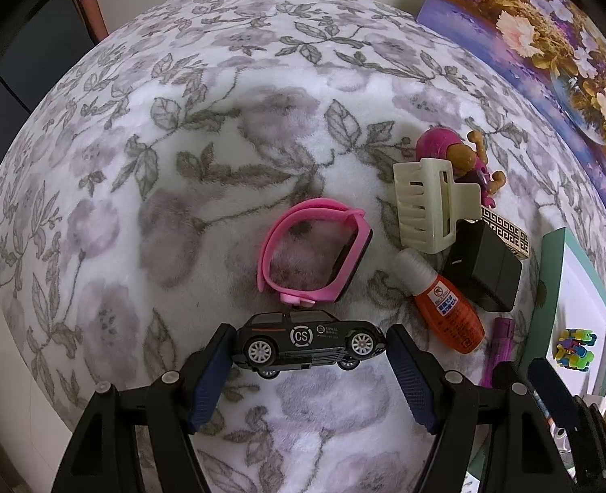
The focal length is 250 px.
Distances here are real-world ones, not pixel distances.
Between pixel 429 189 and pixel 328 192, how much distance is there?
0.202 feet

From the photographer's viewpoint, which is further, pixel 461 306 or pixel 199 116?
pixel 199 116

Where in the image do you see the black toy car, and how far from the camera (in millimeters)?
(308, 342), 100 millimeters

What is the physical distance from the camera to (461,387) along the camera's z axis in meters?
0.061

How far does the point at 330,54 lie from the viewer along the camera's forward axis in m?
0.193

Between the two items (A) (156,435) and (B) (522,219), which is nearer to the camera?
(A) (156,435)

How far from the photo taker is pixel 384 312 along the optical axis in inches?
5.30

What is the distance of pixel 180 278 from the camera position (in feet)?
0.435

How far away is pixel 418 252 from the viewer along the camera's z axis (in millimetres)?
131

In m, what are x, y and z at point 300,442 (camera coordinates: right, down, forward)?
(-0.002, 0.113, 0.112)

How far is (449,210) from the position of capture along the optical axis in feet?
0.422

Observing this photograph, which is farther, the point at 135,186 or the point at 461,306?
the point at 135,186

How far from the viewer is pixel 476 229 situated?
0.125m

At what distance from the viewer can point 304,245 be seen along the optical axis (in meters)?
0.142

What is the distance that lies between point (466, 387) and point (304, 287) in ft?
0.316

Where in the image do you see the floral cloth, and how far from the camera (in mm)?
(169, 211), 142 mm

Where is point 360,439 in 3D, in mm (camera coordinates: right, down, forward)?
(34, 115, 113)

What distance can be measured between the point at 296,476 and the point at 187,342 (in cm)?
10.8

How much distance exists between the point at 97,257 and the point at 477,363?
0.911 ft

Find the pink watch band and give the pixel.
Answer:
(314, 251)
